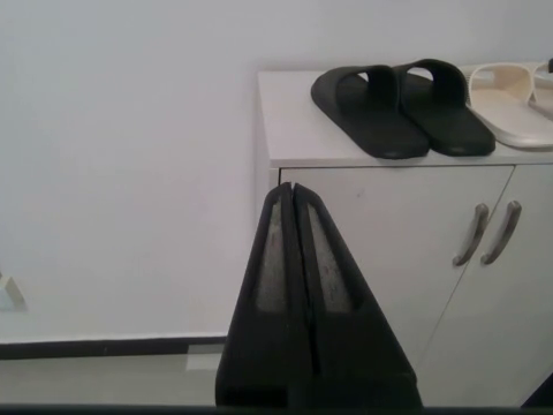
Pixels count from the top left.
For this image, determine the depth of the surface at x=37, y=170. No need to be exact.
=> Roughly 54cm.
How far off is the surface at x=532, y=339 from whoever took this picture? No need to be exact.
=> Somewhere near 50cm.
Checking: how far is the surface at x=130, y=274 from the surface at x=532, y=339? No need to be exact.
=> It comes to 63cm.
